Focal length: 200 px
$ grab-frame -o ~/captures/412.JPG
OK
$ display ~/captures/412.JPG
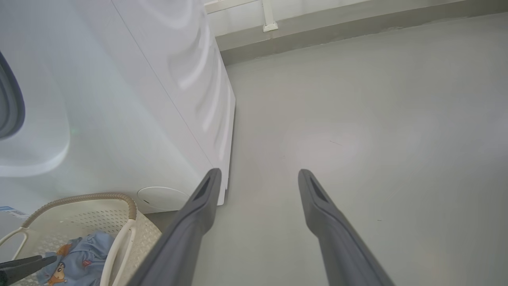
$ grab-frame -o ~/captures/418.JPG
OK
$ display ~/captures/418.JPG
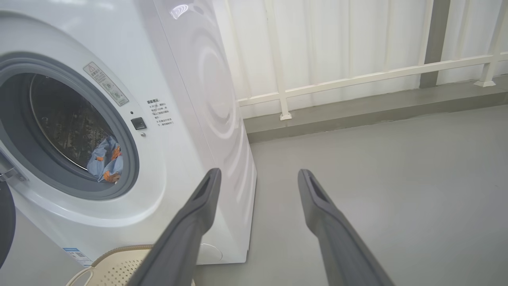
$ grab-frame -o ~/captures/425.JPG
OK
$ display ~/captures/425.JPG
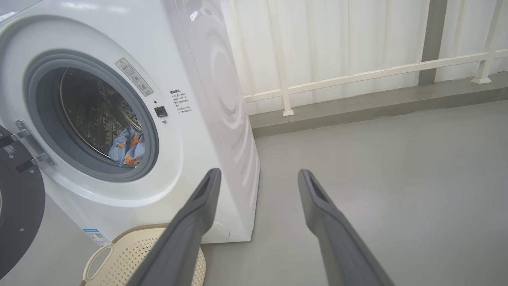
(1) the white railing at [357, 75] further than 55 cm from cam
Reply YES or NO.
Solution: YES
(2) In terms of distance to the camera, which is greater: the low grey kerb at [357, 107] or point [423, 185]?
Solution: the low grey kerb at [357, 107]
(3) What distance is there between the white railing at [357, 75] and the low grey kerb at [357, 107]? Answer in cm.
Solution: 20.0 cm
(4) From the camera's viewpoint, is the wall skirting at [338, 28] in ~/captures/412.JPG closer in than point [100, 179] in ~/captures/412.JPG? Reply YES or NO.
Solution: NO
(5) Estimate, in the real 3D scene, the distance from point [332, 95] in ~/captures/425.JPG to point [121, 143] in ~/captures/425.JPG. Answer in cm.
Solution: 127.1 cm
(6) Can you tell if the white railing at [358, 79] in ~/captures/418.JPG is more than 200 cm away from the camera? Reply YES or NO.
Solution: NO
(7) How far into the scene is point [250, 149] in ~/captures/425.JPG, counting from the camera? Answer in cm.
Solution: 80.6 cm
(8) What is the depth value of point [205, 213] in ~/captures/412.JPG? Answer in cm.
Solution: 8.3 cm
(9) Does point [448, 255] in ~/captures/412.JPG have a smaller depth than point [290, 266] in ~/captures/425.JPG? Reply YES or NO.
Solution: YES
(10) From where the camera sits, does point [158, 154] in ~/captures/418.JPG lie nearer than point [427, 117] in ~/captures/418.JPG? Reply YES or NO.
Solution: YES
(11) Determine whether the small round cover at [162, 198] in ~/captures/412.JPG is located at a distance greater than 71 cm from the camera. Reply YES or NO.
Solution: NO
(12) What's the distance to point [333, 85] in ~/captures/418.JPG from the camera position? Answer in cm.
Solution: 116.6 cm
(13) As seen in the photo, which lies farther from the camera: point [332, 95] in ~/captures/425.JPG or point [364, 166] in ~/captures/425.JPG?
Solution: point [332, 95] in ~/captures/425.JPG
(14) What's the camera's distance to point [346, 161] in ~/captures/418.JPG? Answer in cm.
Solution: 87.6 cm
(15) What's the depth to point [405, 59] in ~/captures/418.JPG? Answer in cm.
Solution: 106.0 cm
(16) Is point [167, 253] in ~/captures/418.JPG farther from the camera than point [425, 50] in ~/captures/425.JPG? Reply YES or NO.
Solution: NO
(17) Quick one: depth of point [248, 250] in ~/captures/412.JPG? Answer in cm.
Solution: 39.4 cm
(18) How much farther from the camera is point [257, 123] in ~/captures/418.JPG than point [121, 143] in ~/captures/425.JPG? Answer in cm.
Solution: 72.7 cm
